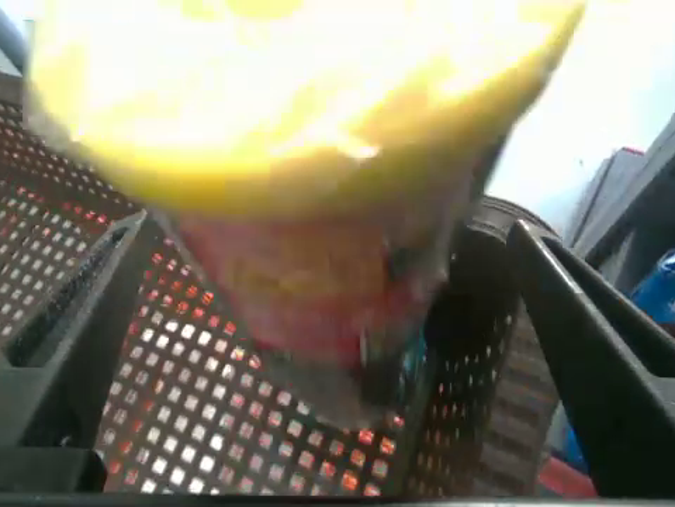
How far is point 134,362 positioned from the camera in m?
0.275

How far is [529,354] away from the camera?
0.592ft

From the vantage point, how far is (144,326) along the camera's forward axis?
11.17 inches

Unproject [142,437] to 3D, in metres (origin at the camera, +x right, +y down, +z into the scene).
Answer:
(-0.113, 0.107, 0.255)

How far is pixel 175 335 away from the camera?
11.04 inches

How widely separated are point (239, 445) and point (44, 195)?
0.794 feet

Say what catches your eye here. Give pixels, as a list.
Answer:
- can (307, 268)

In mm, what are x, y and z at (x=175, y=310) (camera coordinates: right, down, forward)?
(-105, 37, 287)

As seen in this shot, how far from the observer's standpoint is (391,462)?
0.237 m

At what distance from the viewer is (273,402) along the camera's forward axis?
260 millimetres

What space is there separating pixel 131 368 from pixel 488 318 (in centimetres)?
20.8

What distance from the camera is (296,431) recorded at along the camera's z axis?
0.824 feet

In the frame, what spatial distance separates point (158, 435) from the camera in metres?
0.255

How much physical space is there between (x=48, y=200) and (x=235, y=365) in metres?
0.200
